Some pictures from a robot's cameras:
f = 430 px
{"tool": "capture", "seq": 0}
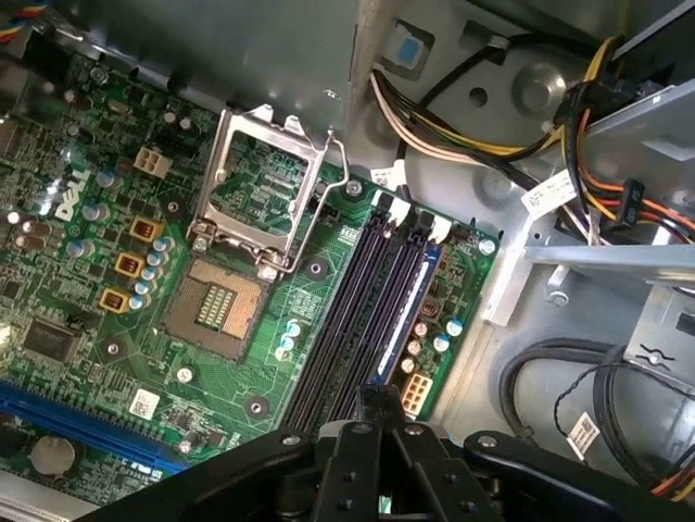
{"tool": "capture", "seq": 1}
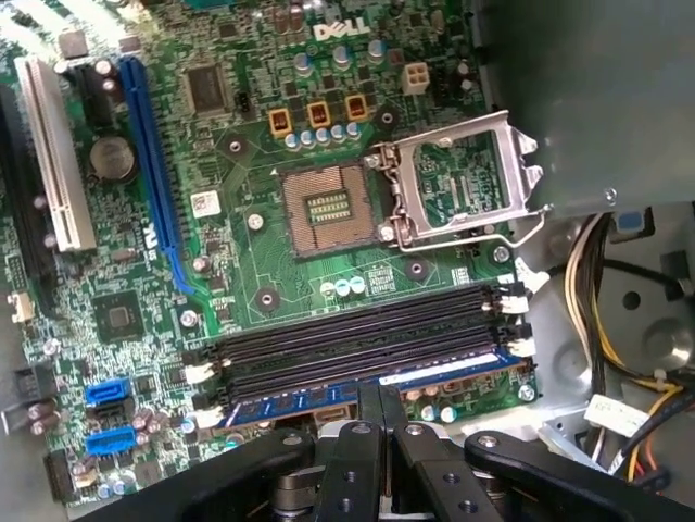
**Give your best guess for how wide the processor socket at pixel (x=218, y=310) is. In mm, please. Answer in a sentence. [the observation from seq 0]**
The processor socket at pixel (x=218, y=310) measures 40 mm across.

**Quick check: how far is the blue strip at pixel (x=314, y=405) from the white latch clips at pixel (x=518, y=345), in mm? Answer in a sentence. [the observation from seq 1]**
The 3D distance between the blue strip at pixel (x=314, y=405) and the white latch clips at pixel (x=518, y=345) comes to 99 mm.

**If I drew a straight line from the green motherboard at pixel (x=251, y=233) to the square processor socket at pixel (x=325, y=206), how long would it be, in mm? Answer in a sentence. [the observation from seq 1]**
The distance of the green motherboard at pixel (x=251, y=233) from the square processor socket at pixel (x=325, y=206) is about 38 mm.

